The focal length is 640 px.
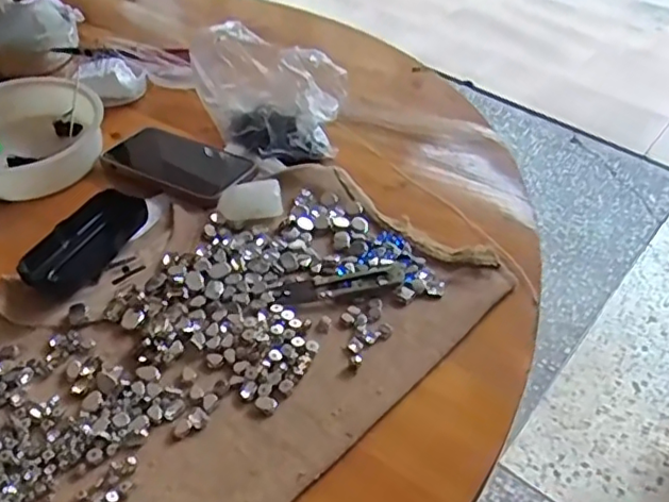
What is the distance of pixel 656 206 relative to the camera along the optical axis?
155.5 centimetres

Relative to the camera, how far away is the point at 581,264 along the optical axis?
4.864 feet

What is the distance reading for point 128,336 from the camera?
45.8 centimetres

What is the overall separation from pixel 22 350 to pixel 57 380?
4.0cm

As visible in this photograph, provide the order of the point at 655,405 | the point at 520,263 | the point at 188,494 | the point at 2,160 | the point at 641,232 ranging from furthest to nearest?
the point at 641,232
the point at 655,405
the point at 2,160
the point at 520,263
the point at 188,494

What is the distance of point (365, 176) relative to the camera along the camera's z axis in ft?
1.964

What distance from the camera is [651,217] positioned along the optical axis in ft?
5.047

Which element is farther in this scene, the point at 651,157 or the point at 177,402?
the point at 651,157

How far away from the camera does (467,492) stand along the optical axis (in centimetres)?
39.1

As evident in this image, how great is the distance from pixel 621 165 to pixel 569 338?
51.7 cm

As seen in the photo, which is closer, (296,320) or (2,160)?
(296,320)

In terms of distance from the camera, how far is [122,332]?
45.9cm

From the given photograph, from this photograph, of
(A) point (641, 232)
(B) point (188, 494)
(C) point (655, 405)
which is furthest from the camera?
(A) point (641, 232)

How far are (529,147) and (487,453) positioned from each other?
1.474 m

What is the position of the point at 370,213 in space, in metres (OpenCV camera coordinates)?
(0.031, -0.033, 0.555)

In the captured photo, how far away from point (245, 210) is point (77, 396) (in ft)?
0.651

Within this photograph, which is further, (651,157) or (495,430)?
(651,157)

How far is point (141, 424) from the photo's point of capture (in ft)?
1.351

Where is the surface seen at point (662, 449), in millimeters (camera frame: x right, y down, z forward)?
(598, 362, 1171)

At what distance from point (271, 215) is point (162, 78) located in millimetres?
254

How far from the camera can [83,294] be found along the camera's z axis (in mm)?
493

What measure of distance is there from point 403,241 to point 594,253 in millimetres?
1112

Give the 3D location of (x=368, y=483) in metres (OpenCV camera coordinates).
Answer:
(0.021, 0.143, 0.395)
